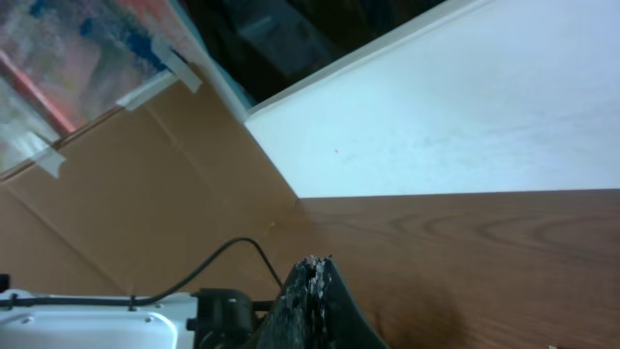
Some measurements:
Q1. farther from camera: the spot at pixel (551, 87) than the spot at pixel (358, 33)? Answer yes or no.
A1. no

Q2. How far would I have to move to get from the spot at pixel (358, 33) to the spot at pixel (539, 174) in a straight line in cm? Number only.
A2. 44.2

Q3. Need depth of the spot at pixel (615, 205) from the camera. I need it in cm. Number only.
A3. 47.7

Q4. Please tell me the depth of the spot at pixel (92, 32) as seen from the camera. I need it in cm. Number only.
A4. 87.9

Q5. Distance of the spot at pixel (290, 20) from the lens in cm? Number only.
A5. 77.0

Q6. Which of the spot at pixel (318, 105) and the spot at pixel (539, 174) is at the front, depth-wise?
A6. spot at pixel (539, 174)

